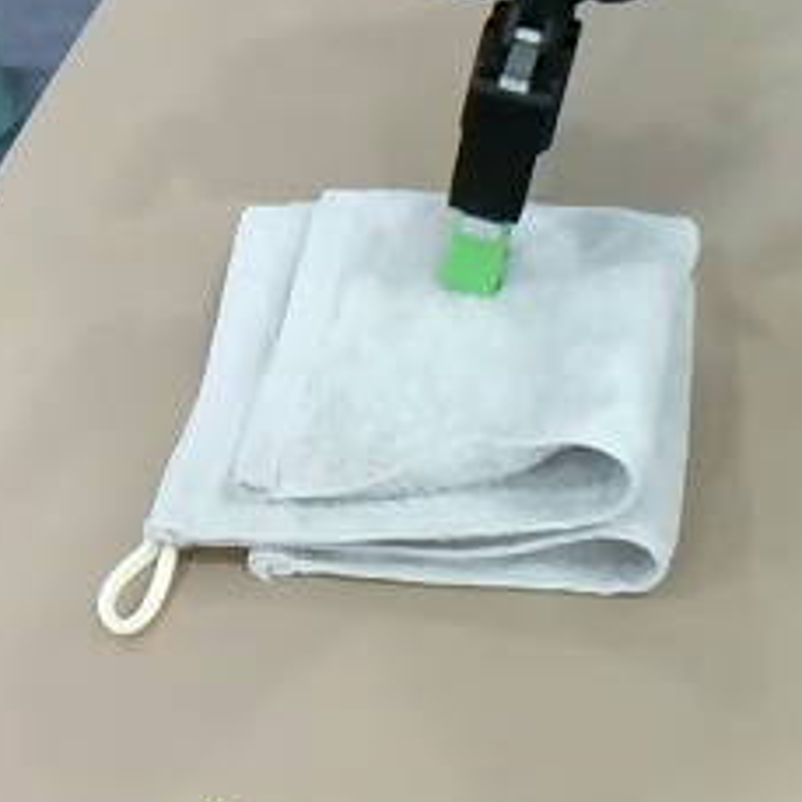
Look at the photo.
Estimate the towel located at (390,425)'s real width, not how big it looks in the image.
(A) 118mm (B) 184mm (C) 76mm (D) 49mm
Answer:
(B)
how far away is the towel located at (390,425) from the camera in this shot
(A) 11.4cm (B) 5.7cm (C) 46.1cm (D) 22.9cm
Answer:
(C)
